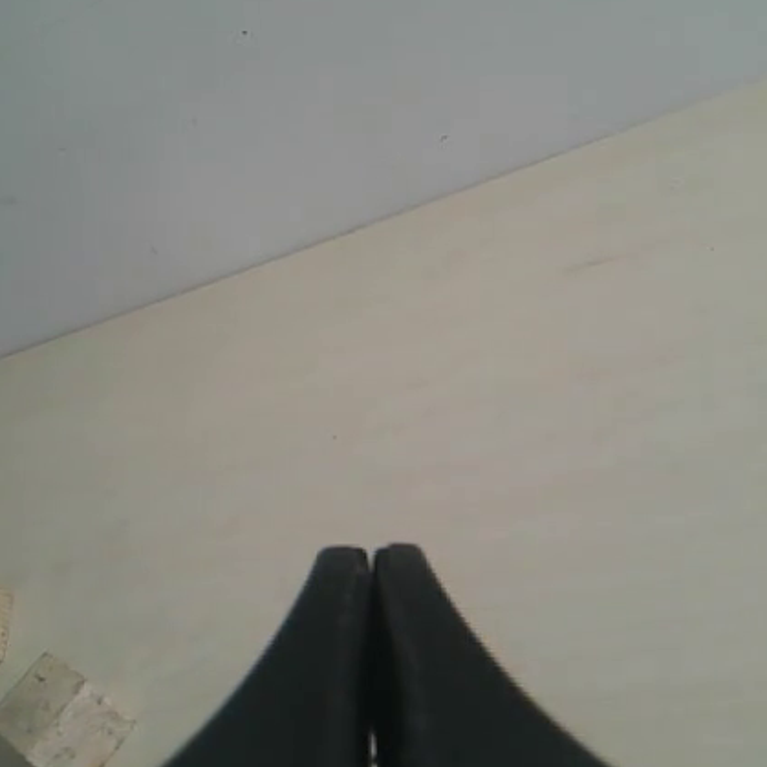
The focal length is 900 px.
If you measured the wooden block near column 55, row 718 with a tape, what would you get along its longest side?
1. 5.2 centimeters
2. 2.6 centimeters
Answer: 1
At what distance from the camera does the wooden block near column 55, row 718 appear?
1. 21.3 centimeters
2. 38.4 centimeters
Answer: 2
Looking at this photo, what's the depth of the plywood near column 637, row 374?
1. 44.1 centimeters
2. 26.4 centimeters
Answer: 1
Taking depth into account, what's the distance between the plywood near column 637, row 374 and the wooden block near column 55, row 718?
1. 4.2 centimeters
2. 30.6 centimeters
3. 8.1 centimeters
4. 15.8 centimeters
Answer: 2
